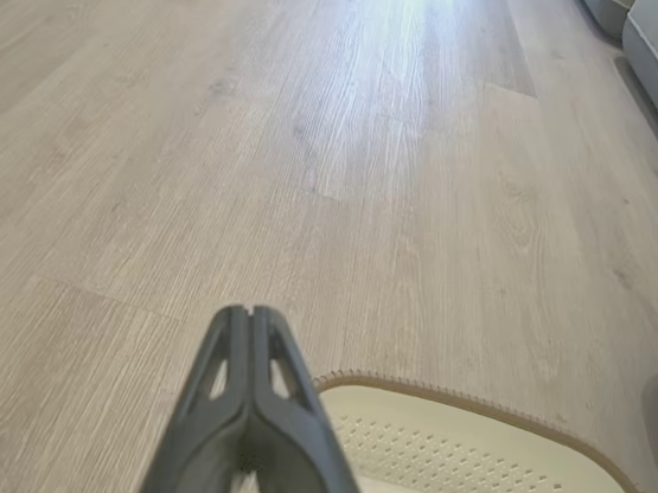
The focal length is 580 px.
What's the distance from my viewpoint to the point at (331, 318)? The depth is 28.4 inches.
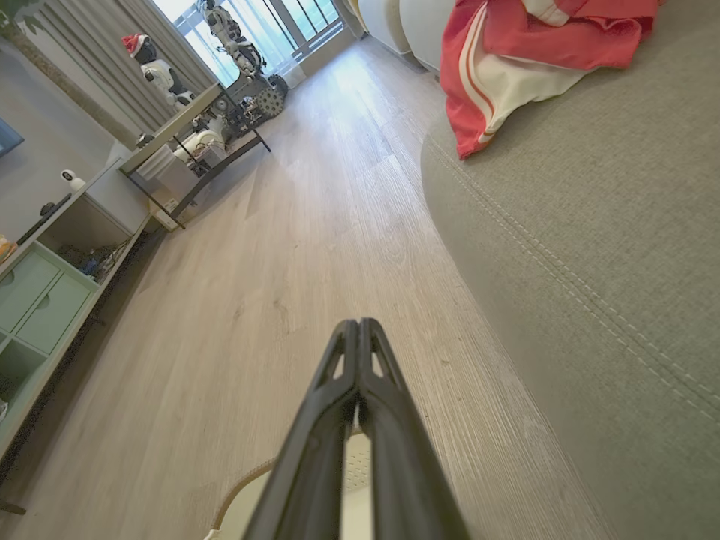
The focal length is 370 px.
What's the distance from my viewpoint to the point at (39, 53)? The depth is 92.1 inches.
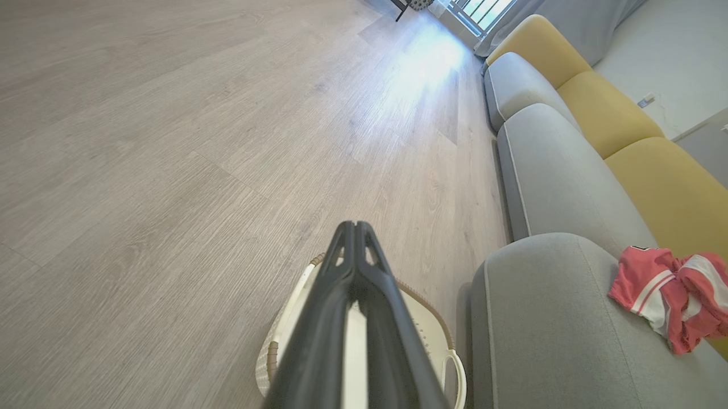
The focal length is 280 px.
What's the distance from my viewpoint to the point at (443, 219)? The depth is 37.9 inches.
